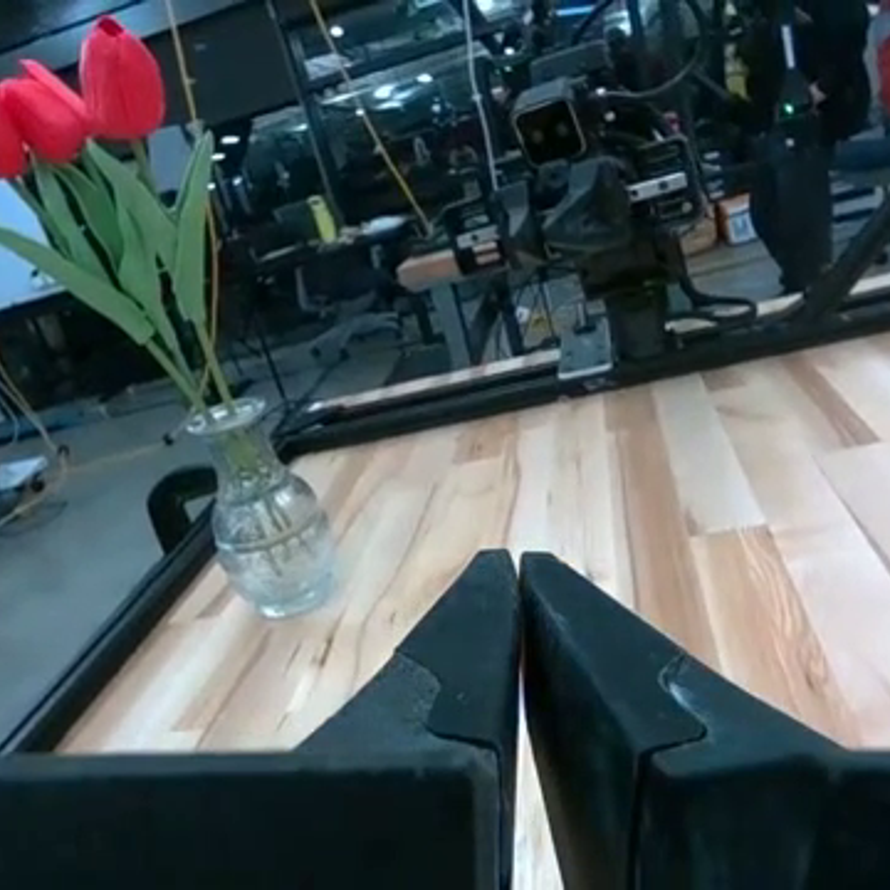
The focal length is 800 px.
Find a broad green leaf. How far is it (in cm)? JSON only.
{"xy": [50, 194], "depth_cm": 39.6}
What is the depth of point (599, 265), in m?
0.71
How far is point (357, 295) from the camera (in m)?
4.69
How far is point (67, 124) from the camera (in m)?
0.38
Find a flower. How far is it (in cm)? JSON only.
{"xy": [122, 77], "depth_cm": 36.8}
